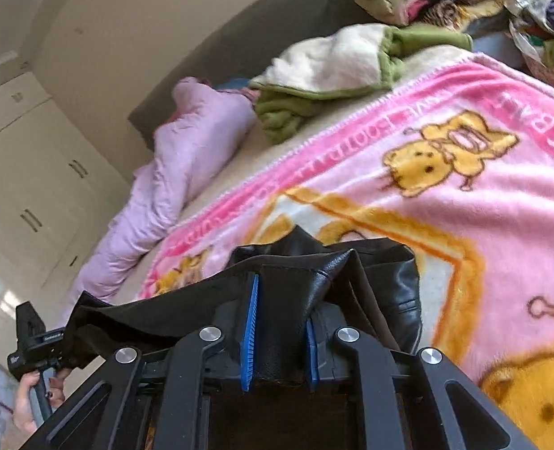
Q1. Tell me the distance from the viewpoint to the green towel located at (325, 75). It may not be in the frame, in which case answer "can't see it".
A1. I'd say 0.725 meters.

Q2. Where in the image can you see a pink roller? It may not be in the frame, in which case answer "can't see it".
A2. can't see it

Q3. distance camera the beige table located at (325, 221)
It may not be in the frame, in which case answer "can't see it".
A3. can't see it

